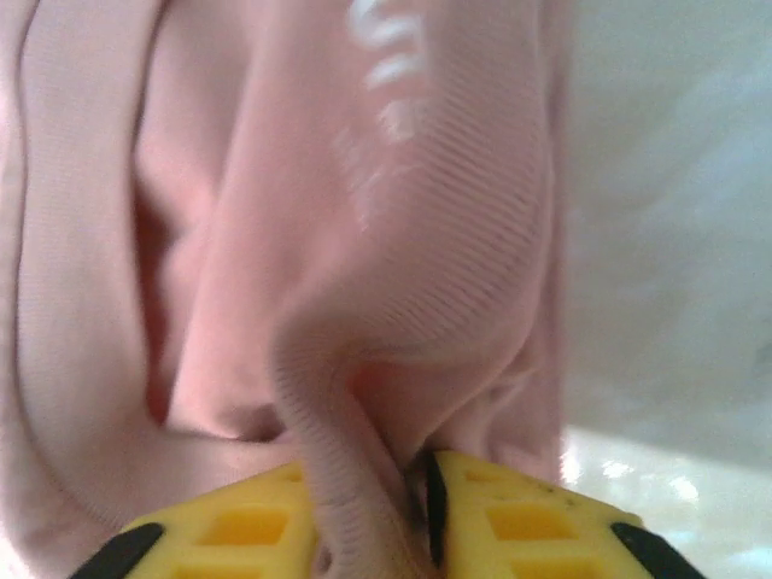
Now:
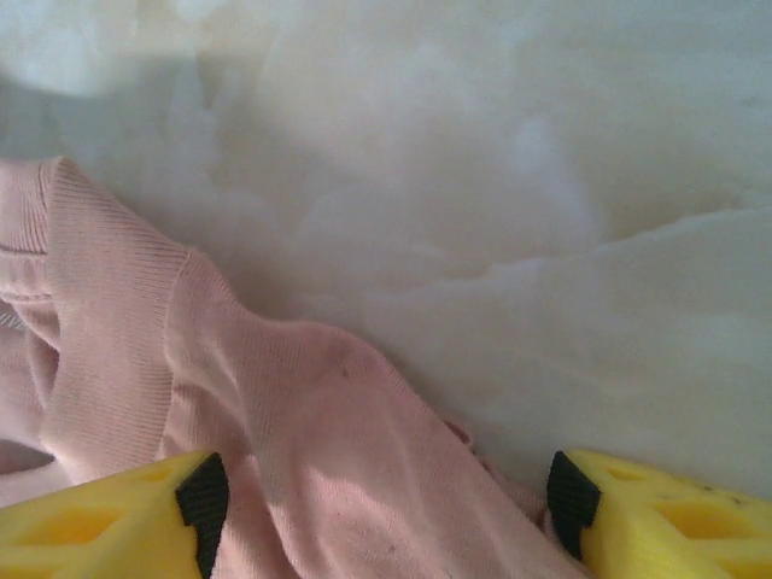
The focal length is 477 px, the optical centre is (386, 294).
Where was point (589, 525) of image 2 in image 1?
on the gripper
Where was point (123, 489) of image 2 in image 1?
on the gripper
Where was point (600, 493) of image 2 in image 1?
on the gripper
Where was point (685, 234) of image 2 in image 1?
out of view
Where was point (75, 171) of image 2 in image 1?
out of view
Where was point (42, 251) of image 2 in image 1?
out of view
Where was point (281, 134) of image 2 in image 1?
out of view
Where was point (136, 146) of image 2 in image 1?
out of view
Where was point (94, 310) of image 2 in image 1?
out of view
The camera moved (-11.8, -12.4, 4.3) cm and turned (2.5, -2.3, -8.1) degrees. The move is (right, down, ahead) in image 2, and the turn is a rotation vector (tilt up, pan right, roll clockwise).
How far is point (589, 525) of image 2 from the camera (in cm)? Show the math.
Same point in image 1: it moves with the camera, so can't triangulate
Depth ≈ 7.7 cm
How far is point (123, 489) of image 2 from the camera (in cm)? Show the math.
Same point in image 1: it moves with the camera, so can't triangulate
Depth ≈ 7.4 cm
